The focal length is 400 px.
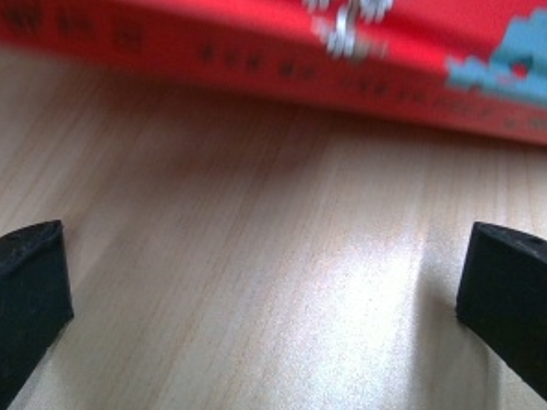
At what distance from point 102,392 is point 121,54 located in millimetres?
70

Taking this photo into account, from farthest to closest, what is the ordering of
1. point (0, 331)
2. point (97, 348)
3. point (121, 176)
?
point (121, 176), point (97, 348), point (0, 331)

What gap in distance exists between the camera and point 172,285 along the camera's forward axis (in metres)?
0.10

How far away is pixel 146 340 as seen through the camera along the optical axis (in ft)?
0.29

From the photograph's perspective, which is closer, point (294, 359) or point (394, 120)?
point (294, 359)

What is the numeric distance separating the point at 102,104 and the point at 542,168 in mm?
132

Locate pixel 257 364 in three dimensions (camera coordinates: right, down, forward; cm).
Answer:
(-0.4, 3.6, 9.0)

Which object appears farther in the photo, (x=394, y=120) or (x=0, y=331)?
(x=394, y=120)

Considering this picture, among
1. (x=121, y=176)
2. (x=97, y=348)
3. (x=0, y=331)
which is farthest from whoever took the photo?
(x=121, y=176)

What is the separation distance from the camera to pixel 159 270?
97 mm

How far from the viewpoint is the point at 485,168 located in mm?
123

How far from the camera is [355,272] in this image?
10.3 centimetres

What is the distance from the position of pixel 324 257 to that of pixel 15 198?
0.277ft

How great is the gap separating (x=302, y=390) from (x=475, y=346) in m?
0.04

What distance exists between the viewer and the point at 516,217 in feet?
0.38

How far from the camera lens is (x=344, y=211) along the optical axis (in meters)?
0.11

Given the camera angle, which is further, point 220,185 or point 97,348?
point 220,185

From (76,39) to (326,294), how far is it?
0.08 m

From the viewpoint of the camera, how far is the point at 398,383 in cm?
9.2

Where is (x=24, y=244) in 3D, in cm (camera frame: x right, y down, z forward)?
(-4.3, 0.7, 6.4)

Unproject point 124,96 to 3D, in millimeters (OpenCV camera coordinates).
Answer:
(-47, -34, 121)

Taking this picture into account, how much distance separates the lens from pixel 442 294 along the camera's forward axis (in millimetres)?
103
